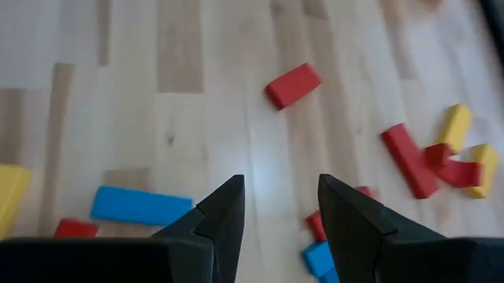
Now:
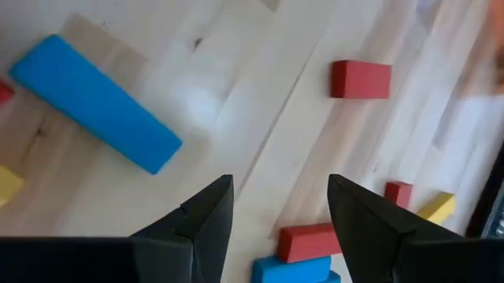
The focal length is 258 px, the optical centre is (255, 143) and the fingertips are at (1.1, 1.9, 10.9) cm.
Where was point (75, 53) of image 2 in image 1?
[113, 188]
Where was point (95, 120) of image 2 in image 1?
[139, 215]
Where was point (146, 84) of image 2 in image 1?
[154, 181]
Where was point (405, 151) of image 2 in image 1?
[378, 101]
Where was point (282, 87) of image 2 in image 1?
[239, 127]
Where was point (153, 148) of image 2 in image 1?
[175, 211]
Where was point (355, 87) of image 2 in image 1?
[289, 94]
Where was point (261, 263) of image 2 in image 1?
[305, 251]
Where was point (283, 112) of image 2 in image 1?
[250, 142]
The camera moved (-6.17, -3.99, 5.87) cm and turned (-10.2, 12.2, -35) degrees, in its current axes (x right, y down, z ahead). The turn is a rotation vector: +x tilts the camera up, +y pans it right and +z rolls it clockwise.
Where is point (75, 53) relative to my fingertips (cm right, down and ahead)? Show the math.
Same point in image 1: (113, 188)
Lens distortion: small
Without the rotation = (113, 188) rotated by (10.2, -12.2, 35) degrees = (45, 24)
Parallax in x = 45 - 75 = -30 px
Pixels from centre = 45 - 255 = -210 px
Depth = (focal length × move right - pixels from centre × move ahead) / parallax = (258 × (-6.17) - (-210) × 5.87) / (-30) = (-1591.86 - (-1232.7)) / (-30) = -359.16 / (-30) = 12.0 cm
Right of the camera ≈ -8.5 cm
Down from the camera ≈ -4.3 cm
Offset = (right, down, depth) - fingertips = (-8.5, -4.3, 12.0) - (1.1, 1.9, 10.9) = (-9.6, -6.2, 1.1) cm
Would the fingertips close on that exact spot? no
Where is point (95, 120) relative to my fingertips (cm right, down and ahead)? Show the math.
Same point in image 1: (139, 215)
Lens distortion: small
Without the rotation = (139, 215) rotated by (10.2, -12.2, 35) degrees = (59, 70)
Parallax in y = 70 - 120 = -50 px
Pixels from centre = 70 - 143 = -73 px
Depth = (focal length × move down - pixels from centre × move ahead) / parallax = (258 × (-3.99) - (-73) × 5.87) / (-50) = (-1029.42 - (-428.51)) / (-50) = -600.91 / (-50) = 12.0 cm
Right of the camera = (x - centre x) × depth / focal length = (95 - 255) × 12.0 / 258 = -7.4 cm
Down from the camera = (y - centre y) × depth / focal length = (120 - 143) × 12.0 / 258 = -1.1 cm
Offset = (right, down, depth) - fingertips = (-7.4, -1.1, 12.0) - (1.1, 1.9, 10.9) = (-8.5, -3.0, 1.1) cm
Would the fingertips close on that exact spot? no
